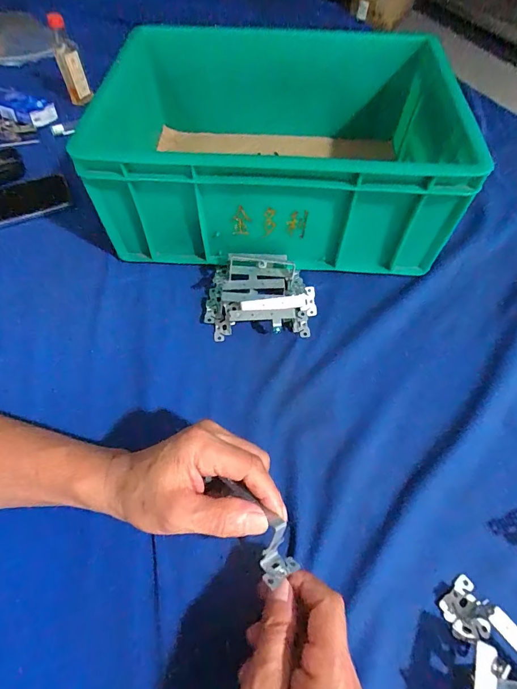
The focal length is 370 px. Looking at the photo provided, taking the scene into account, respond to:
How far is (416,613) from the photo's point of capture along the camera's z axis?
0.915 ft

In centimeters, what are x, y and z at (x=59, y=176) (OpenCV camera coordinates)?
(-27.9, -23.6, 51.6)

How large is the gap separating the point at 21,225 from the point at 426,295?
51.3cm

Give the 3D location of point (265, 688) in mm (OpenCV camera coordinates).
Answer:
(4, 194, 207)

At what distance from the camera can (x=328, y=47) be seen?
47.7 cm

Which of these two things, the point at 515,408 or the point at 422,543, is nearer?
the point at 422,543

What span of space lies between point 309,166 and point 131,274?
0.817 feet

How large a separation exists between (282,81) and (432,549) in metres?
0.576

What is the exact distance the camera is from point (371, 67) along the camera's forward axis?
20.39 inches

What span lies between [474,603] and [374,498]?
98 mm

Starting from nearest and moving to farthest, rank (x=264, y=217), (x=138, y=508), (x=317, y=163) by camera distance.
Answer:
(x=138, y=508) < (x=317, y=163) < (x=264, y=217)

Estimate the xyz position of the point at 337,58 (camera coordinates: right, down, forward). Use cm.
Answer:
(10.6, -38.7, 49.6)

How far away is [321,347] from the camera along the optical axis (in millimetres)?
406

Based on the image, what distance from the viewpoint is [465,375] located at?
38.1cm

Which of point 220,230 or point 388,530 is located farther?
point 220,230

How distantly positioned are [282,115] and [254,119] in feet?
0.141

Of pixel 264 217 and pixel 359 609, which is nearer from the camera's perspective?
pixel 359 609

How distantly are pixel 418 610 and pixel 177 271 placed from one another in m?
0.407

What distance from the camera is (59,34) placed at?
531 millimetres

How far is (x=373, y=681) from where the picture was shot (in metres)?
0.259

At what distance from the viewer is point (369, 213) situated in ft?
1.285

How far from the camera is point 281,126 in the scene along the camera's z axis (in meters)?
0.594

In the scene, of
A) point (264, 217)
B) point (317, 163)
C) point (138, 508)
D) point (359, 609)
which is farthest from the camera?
point (264, 217)
